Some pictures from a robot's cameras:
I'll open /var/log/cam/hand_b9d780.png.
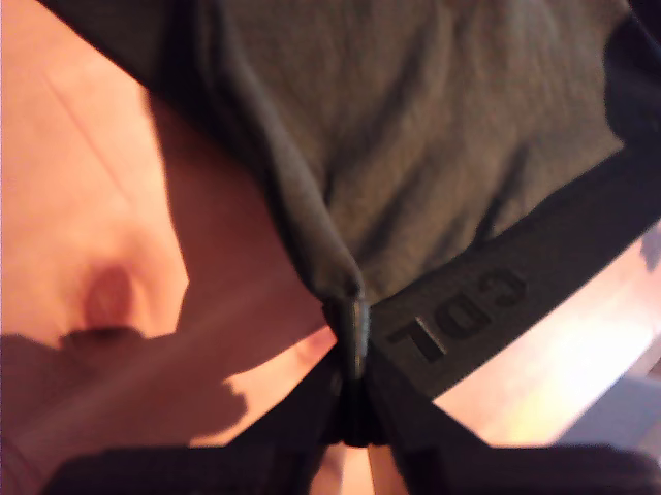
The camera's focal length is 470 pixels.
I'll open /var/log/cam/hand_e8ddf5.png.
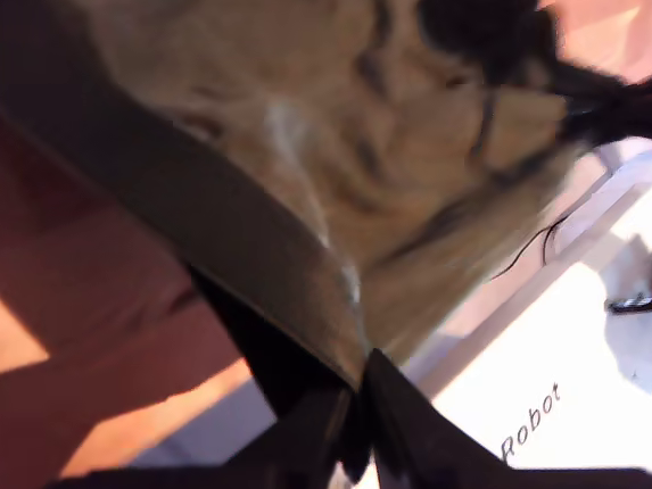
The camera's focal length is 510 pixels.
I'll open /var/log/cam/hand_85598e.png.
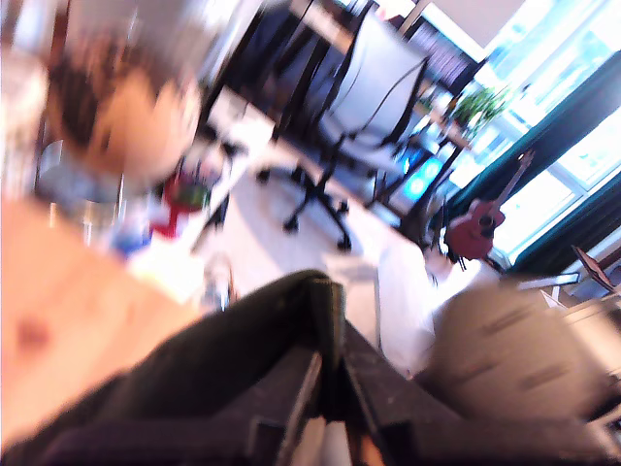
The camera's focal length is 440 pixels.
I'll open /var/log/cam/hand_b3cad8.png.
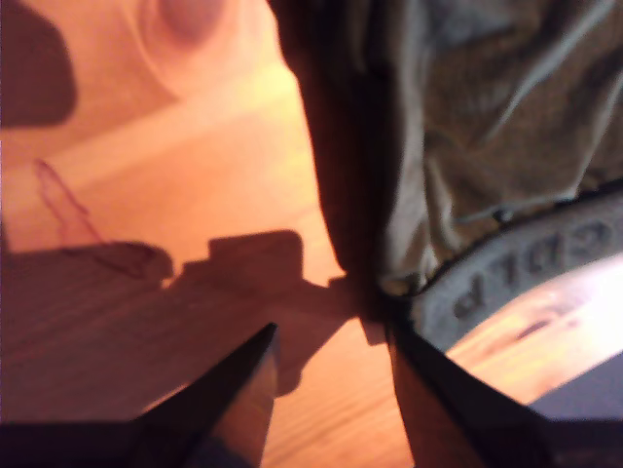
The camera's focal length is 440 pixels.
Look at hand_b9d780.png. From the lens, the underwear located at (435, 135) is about 20.5 cm away.
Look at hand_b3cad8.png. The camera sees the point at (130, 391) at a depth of 14.2 cm.
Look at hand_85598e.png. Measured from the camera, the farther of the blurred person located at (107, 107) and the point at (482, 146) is the point at (482, 146).
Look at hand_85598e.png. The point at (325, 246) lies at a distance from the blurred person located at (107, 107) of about 214.5 cm.
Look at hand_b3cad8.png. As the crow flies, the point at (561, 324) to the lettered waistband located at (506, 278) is 5.2 cm.
